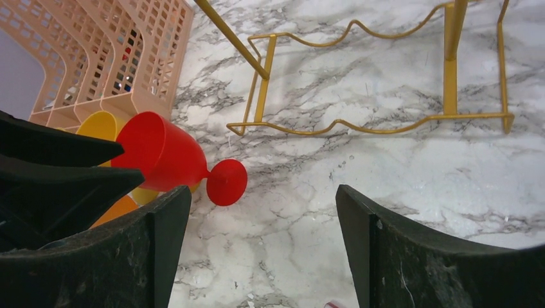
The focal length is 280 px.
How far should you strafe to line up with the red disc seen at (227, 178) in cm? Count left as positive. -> 6.6
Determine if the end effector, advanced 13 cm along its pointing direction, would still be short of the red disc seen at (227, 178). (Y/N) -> Y
